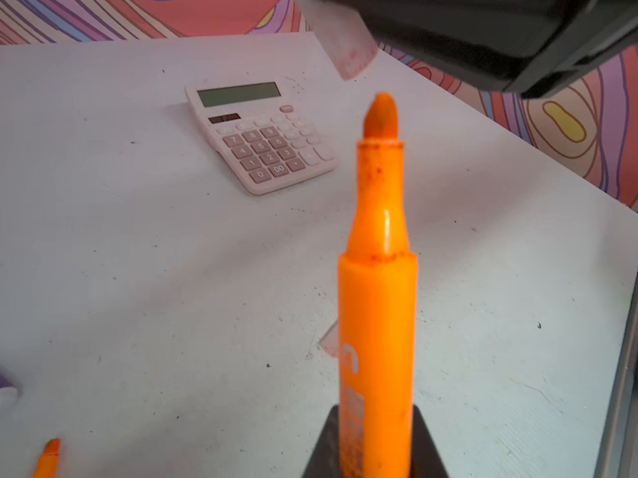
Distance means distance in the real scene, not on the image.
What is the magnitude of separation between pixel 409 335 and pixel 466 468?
0.212 meters

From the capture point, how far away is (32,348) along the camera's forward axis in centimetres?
22.9

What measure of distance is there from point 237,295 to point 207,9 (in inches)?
20.67

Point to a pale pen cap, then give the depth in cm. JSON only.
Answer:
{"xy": [345, 39], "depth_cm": 10.7}

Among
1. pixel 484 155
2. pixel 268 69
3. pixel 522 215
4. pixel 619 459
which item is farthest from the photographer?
pixel 268 69

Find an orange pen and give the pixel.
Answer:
(377, 266)

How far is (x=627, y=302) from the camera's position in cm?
32.7

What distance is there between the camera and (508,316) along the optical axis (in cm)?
29.2

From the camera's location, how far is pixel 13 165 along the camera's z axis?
32.4cm

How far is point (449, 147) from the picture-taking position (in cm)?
48.6

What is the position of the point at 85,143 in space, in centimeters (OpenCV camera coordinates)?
(-21.8, -8.6, 35.7)

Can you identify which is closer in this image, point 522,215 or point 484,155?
point 522,215

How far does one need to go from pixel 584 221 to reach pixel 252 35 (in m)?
0.621

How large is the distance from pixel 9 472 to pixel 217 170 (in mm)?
249

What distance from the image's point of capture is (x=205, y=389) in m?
0.223

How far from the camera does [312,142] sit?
15.49 inches

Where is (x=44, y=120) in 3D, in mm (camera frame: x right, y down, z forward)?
(-261, -108, 369)

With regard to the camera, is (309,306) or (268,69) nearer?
(309,306)

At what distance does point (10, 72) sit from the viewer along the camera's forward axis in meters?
0.411
